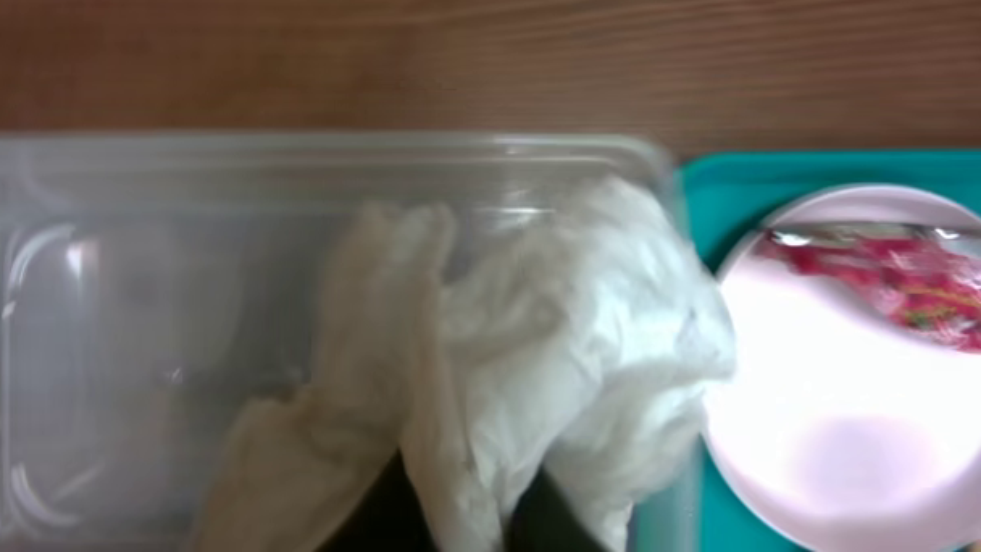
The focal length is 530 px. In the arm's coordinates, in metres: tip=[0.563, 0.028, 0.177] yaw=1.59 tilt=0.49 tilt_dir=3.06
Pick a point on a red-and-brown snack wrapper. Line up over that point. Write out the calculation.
Red-and-brown snack wrapper: at (891, 260)
Spot straight below the gripper: (447, 341)
Gap right in the image ≈ 0.209 m
Gap up in the image ≈ 0.042 m
Image right, in the arm's axes = (cos(yaw), sin(yaw)) = (cos(1.59), sin(1.59)) = (-0.019, 1.000)
Image up, in the arm's axes = (-sin(yaw), cos(yaw)) = (-1.000, -0.019)
Move = gap right × image right + gap up × image up = 0.209 × (-0.019, 1.000) + 0.042 × (-1.000, -0.019) = (-0.046, 0.208) m
New position = tip + move = (0.563, 0.028) + (-0.046, 0.208) = (0.517, 0.236) m
Length of the move = √((-0.046)² + 0.208²) = 0.213 m
Lined up before moving (within 0.02 m)? 0.213 ≥ 0.02, so no
